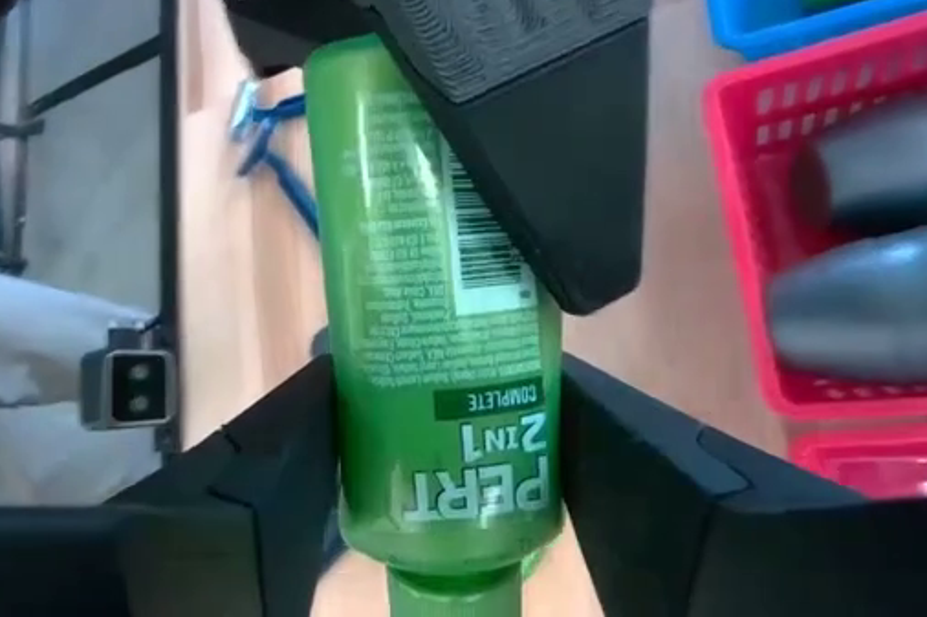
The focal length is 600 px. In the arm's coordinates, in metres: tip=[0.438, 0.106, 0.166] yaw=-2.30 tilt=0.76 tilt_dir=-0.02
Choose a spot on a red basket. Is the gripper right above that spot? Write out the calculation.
Red basket: pixel (775, 101)
Going straight down, the gripper lands at: (453, 387)
Gap right in the image ≈ 0.062 m
Gap up in the image ≈ 0.101 m
Image right, in the arm's axes = (cos(yaw), sin(yaw)) = (cos(-2.30), sin(-2.30)) = (-0.666, -0.746)
Image up, in the arm's axes = (-sin(yaw), cos(yaw)) = (0.746, -0.666)
Move = gap right × image right + gap up × image up = 0.062 × (-0.666, -0.746) + 0.101 × (0.746, -0.666) = (0.034, -0.114) m
Goal = tip + move = (0.438, 0.106) + (0.034, -0.114) = (0.472, -0.008) m
Length of the move = √(0.034² + (-0.114)²) = 0.119 m
Lined up (within 0.02 m)? 0.119 ≥ 0.02, so no
